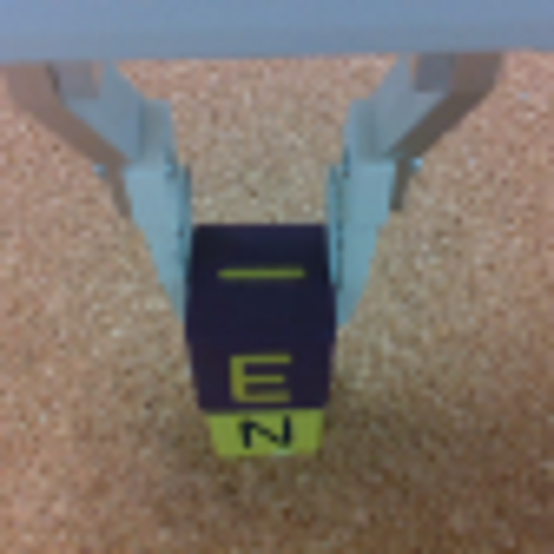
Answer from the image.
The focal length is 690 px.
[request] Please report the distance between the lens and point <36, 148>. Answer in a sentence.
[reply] It's roughly 0.316m from the lens.
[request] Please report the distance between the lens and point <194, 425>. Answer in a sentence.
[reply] It's roughly 0.235m from the lens.
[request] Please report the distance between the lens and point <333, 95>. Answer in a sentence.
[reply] It's roughly 0.332m from the lens.
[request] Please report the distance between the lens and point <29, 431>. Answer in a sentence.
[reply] It's roughly 0.235m from the lens.
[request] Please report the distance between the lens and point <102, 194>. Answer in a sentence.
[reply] It's roughly 0.298m from the lens.
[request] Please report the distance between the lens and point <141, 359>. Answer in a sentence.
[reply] It's roughly 0.251m from the lens.
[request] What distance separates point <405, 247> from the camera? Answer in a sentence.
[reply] I'd estimate 0.278m.
